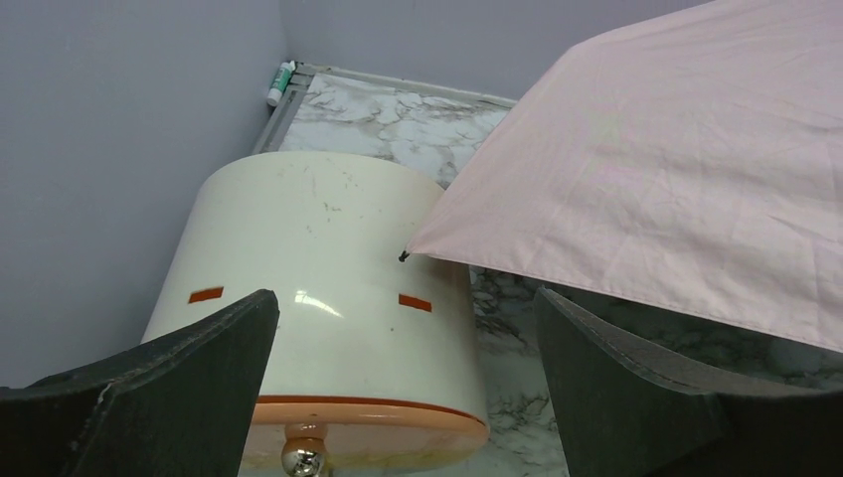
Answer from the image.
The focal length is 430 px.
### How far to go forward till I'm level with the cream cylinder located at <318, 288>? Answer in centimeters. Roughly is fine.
around 5 centimeters

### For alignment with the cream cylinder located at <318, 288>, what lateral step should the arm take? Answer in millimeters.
left by 49 millimeters

